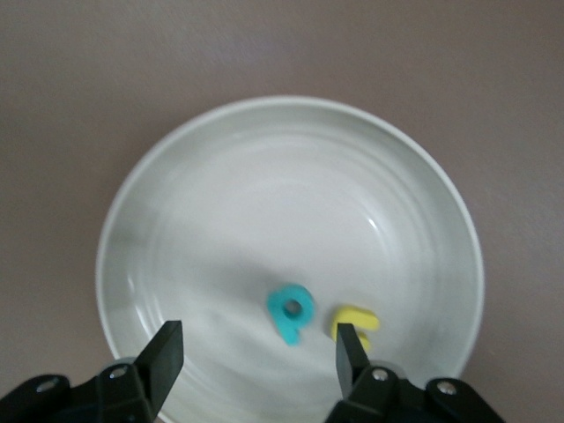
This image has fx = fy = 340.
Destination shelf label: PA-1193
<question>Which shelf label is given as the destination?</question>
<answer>PA-1193</answer>
<question>In the gripper frame, how far must I translate up or down so I'm aligned with the beige plate seen at (175, 203)? [meters] A rough figure will do. Return JSON. Count up as positive.</question>
<answer>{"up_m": 0.06}</answer>
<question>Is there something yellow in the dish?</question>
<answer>Yes, there is a small yellow piece in the dish.</answer>
<question>how far ahead along the gripper direction is the beige plate seen at (175, 203)
[meters] A rough figure will do. Return JSON.</question>
<answer>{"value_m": 0.03}</answer>
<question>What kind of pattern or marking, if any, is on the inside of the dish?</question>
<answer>Faint circular rings</answer>
<question>Is the beige plate seen at (175, 203) rightward of where the gripper currently is? Return JSON.</question>
<answer>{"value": false}</answer>
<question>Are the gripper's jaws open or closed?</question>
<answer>Open</answer>
